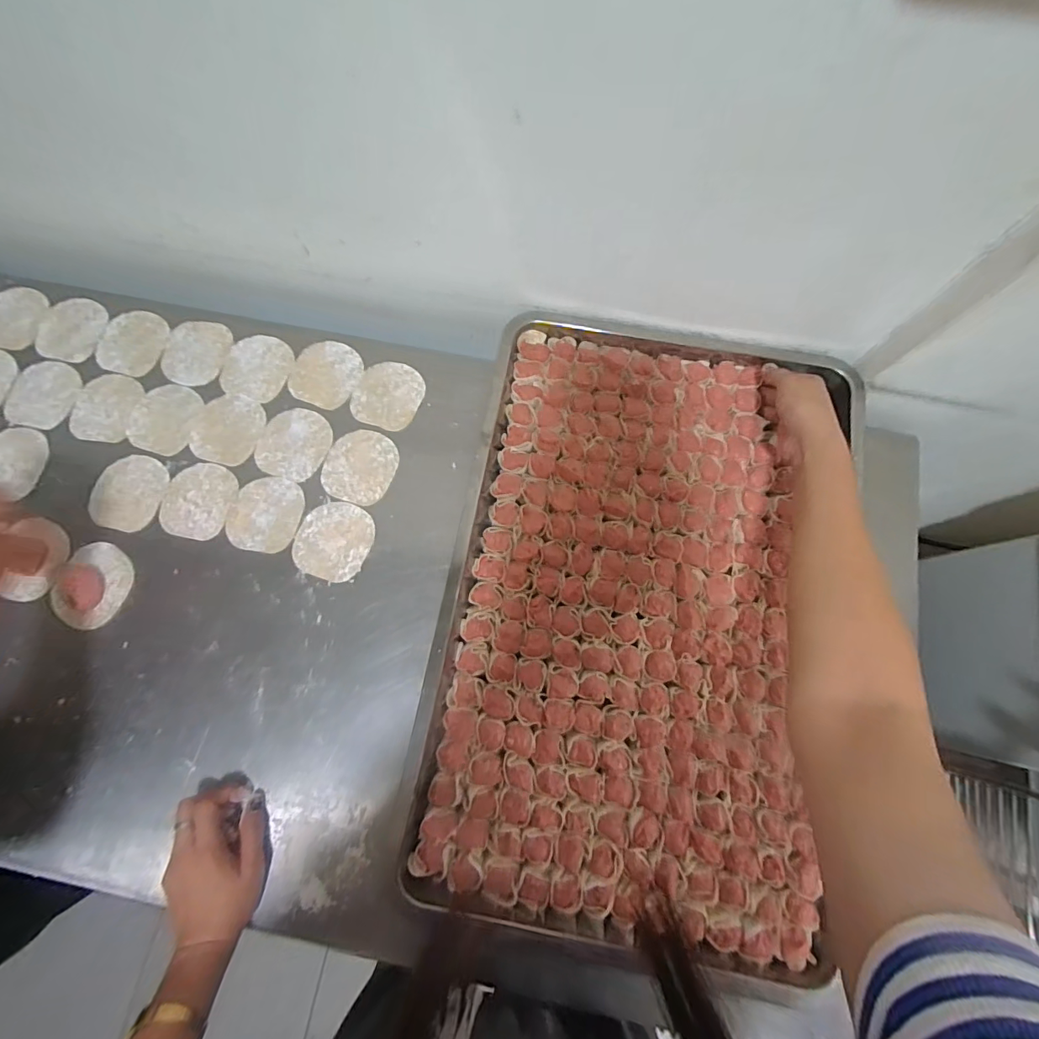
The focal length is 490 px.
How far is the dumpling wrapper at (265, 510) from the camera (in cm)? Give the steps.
Opposite edges: (226, 519), (301, 519)
Physical span ≈ 8.3 cm
Span in the image = 301 - 226 = 75 px
Depth = focal length * physical span / span in the image = 490 * 8.3 / 75 = 54.2 cm
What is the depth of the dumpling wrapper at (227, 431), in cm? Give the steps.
Opposite edges: (243, 397), (213, 463)
Physical span ≈ 8.4 cm
Span in the image = sqrt((243 - 213)^2 + (463 - 397)^2) = 72 px
Depth = focal length * physical span / span in the image = 490 * 8.4 / 72 = 57.2 cm
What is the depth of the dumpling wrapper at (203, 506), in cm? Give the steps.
Opposite edges: (214, 464), (182, 538)
Physical span ≈ 9.0 cm
Span in the image = sqrt((214 - 182)^2 + (538 - 464)^2) = 81 px
Depth = focal length * physical span / span in the image = 490 * 9.0 / 81 = 54.4 cm
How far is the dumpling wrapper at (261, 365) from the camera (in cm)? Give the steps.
Opposite edges: (275, 337), (249, 400)
Physical span ≈ 8.1 cm
Span in the image = sqrt((275 - 249)^2 + (400 - 337)^2) = 68 px
Depth = focal length * physical span / span in the image = 490 * 8.1 / 68 = 58.4 cm
